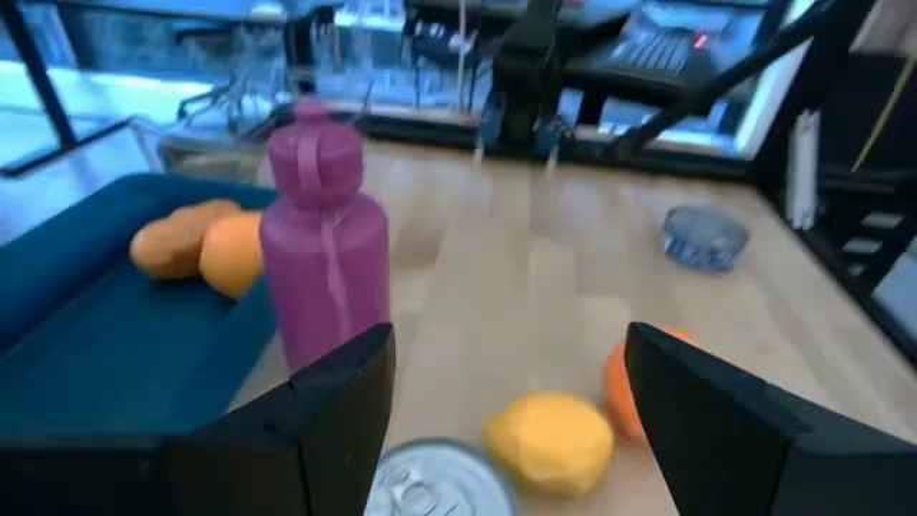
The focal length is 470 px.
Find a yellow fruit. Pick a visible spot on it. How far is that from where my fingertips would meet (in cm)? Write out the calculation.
Where the fingertips would meet: pixel (505, 344), depth ~ 11.0 cm
Yellow fruit: pixel (549, 437), depth ~ 26.3 cm
Ahead = object depth - fingertip depth = 26.3 - 11.0 = 15.3 cm
Right of the fingertips ~ 3.9 cm
Down from the fingertips ~ 8.0 cm
Total distance = sqrt(ahead**2 + right**2 + down**2) = sqrt(15.3**2 + 3.9**2 + 8.0**2) = 17.7 cm
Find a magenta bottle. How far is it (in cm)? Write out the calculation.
Pixel: (323, 222)
Edges: (261, 243), (386, 220)
Size in the image = sqrt((386 - 261)**2 + (243 - 220)**2) = 127 px
Physical size ~ 6.9 cm
Distance = focal length * physical size / size in the image = 470 * 6.9 / 127 = 25.5 cm
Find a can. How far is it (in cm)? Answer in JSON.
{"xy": [705, 237], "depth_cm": 48.3}
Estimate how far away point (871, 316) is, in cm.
44.8
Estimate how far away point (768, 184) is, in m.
0.66
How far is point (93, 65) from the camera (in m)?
3.36
